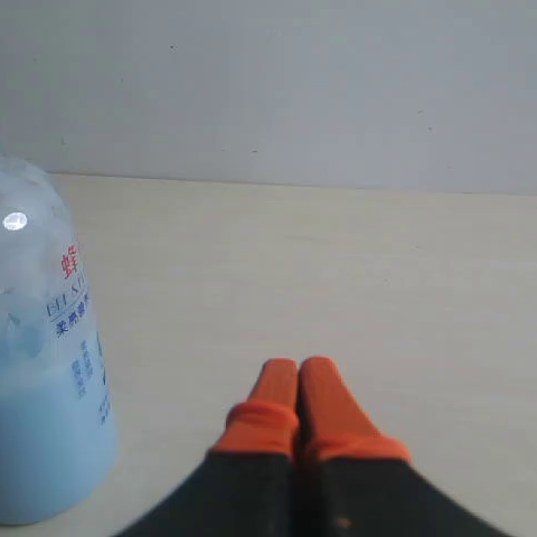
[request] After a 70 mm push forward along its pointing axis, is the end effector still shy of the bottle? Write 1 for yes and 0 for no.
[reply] 1
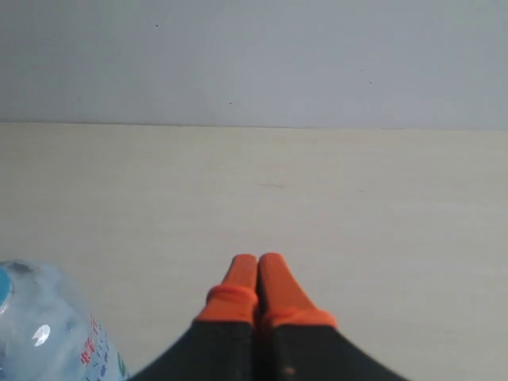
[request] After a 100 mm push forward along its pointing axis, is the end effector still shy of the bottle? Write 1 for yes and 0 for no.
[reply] 0
